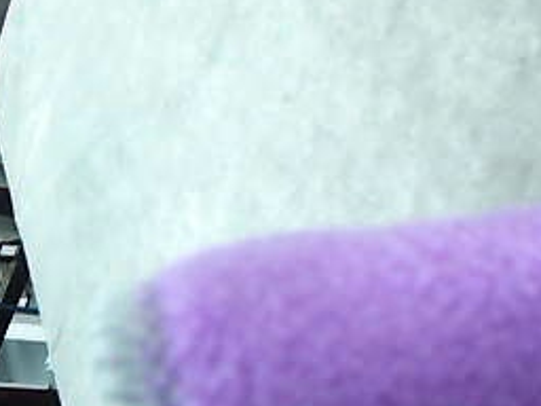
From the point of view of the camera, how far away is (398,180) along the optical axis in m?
0.240

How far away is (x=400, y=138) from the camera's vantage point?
0.242 meters

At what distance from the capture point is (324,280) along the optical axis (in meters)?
0.083

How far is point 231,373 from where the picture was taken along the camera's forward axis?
0.256ft

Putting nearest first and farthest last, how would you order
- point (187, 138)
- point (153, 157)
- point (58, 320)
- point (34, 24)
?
point (187, 138), point (153, 157), point (58, 320), point (34, 24)

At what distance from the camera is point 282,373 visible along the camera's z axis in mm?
78

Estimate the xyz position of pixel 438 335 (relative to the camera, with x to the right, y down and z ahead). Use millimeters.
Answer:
(14, 11, 80)

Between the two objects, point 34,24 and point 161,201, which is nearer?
point 161,201

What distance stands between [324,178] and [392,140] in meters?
0.033

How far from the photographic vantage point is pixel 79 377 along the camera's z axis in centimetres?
41.7

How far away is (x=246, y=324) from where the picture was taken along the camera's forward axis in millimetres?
80

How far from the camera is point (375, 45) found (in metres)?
0.261

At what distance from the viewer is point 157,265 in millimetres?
362

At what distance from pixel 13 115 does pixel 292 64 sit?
13.88 inches

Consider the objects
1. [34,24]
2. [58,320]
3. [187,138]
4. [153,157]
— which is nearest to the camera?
[187,138]

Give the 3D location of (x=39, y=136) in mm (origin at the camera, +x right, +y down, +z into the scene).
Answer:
(-129, -37, 552)

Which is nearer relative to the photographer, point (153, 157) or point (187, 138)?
point (187, 138)

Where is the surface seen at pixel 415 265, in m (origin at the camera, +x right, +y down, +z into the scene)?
(0.013, 0.006, 0.084)

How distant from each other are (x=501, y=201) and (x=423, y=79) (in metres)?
0.048

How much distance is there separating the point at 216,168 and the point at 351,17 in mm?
86

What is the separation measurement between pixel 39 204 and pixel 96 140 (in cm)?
8.1
